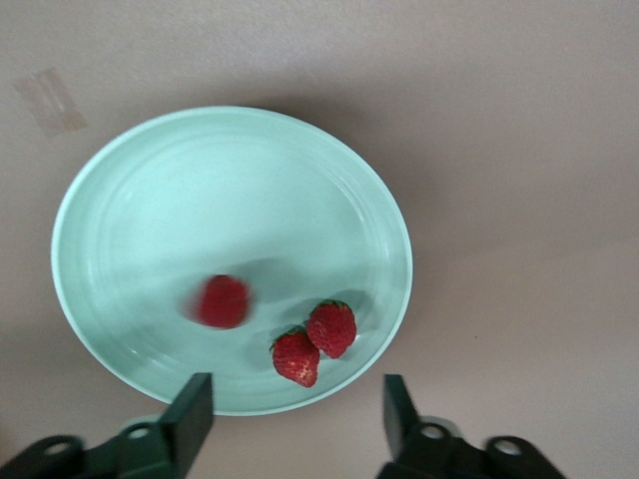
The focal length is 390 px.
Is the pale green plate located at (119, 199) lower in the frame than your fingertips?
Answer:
No.
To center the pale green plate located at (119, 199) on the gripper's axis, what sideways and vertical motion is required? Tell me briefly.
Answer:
Move 3.9 in to the left and 3.2 in up.
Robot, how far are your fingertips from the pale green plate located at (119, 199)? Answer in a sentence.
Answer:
Measured from the fingertips, the pale green plate located at (119, 199) is 5.4 in away.
